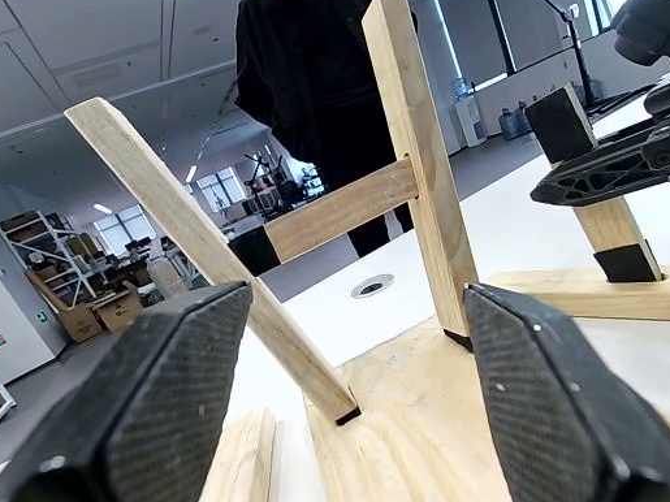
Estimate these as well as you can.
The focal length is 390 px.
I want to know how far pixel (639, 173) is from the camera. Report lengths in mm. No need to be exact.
194 mm
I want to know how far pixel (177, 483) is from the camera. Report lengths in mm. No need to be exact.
67 mm
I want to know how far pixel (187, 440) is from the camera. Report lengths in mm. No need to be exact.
71 mm
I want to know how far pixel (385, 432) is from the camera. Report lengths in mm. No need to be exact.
192 mm
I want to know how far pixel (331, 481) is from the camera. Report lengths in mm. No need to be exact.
178 mm
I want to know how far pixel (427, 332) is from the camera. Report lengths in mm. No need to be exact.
267 mm
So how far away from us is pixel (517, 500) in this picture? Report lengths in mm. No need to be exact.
69 mm
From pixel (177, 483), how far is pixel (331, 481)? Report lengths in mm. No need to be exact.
133 mm
